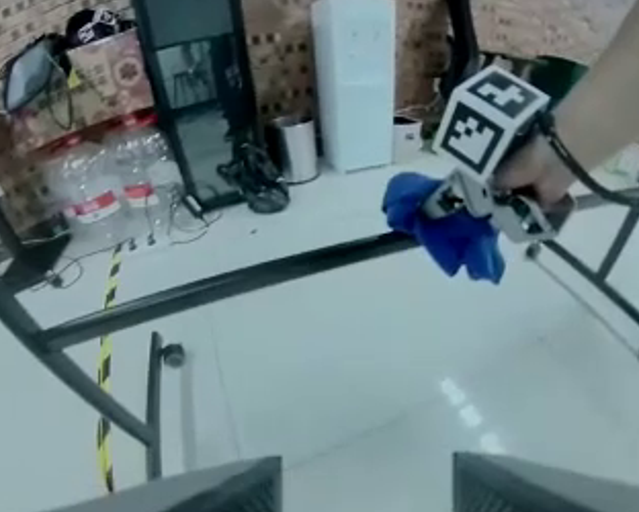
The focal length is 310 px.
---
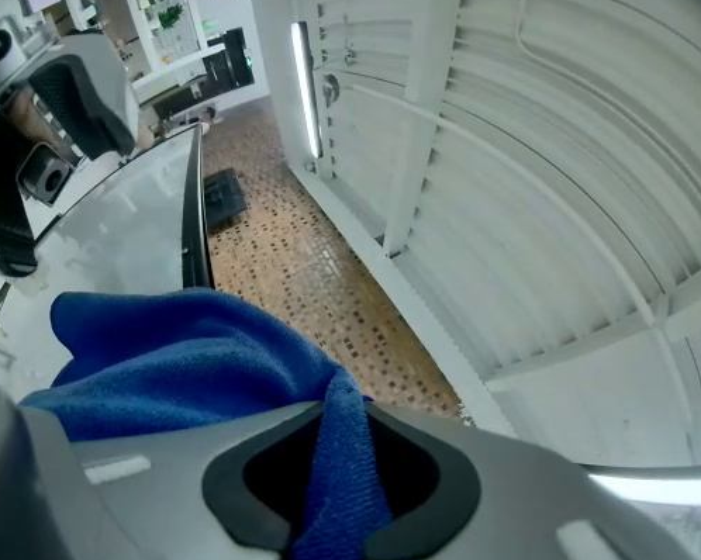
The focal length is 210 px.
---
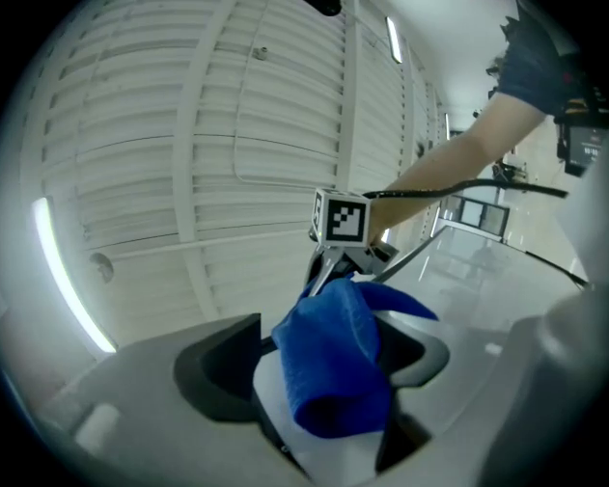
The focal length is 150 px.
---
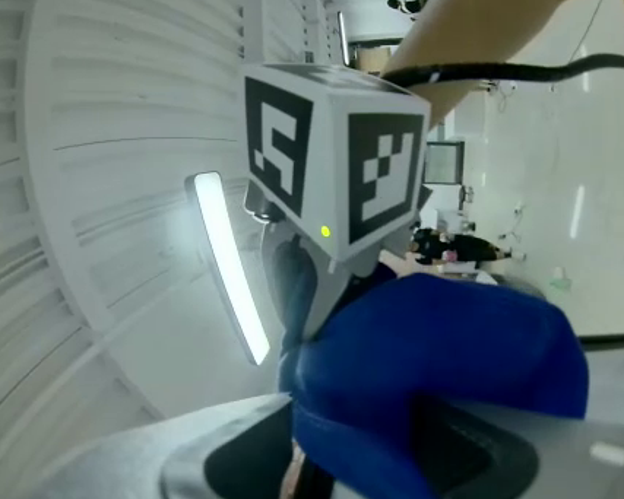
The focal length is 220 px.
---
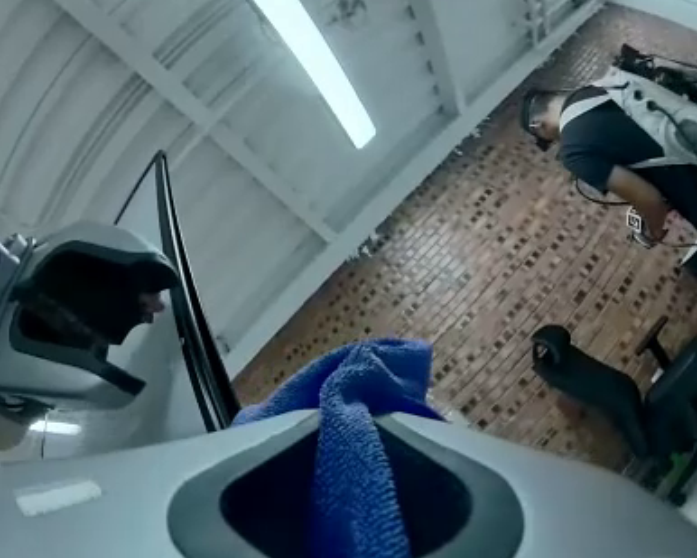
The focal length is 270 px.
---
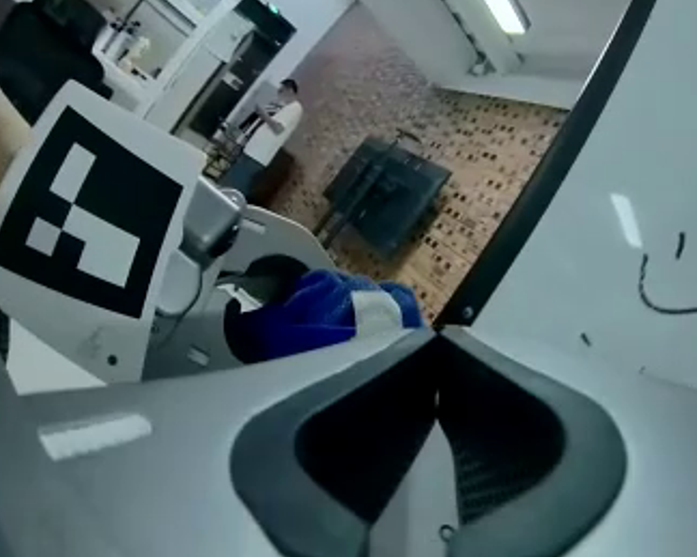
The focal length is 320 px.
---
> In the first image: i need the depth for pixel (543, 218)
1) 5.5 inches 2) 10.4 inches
2
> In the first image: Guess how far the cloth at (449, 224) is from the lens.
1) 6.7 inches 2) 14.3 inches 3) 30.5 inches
2
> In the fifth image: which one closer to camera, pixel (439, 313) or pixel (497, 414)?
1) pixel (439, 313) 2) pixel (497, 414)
2
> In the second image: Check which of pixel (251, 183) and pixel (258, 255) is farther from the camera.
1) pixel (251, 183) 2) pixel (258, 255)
1
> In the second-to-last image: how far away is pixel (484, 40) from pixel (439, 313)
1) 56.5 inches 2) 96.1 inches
2
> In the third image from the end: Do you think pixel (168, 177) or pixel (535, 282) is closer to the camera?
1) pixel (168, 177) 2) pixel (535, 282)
1
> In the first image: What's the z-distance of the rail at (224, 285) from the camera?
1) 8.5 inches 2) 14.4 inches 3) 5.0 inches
2
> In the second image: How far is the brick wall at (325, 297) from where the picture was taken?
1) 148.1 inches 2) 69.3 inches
2
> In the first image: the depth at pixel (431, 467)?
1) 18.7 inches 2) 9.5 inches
1
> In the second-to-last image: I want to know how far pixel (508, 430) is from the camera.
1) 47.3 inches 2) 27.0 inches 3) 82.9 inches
1
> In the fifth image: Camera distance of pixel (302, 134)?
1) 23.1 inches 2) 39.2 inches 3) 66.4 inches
3
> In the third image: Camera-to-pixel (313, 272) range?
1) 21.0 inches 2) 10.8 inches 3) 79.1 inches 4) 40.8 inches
2
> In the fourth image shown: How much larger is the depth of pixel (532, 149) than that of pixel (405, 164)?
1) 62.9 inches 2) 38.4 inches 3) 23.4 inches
1
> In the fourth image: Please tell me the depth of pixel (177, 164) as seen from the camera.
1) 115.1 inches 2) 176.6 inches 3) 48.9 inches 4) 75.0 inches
3
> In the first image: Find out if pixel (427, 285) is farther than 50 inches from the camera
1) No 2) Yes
1
